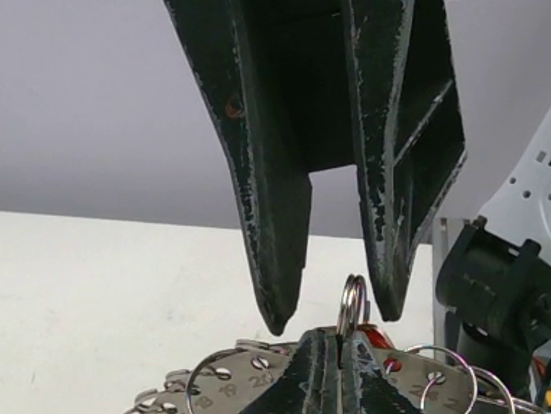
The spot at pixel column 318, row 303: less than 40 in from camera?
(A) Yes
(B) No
A

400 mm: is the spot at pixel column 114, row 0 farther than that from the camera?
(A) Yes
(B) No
A

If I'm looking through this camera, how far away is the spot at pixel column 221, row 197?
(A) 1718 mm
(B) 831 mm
B

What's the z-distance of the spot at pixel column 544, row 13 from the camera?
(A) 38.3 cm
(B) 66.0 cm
B

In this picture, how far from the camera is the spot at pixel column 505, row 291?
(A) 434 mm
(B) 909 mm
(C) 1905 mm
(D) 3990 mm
A

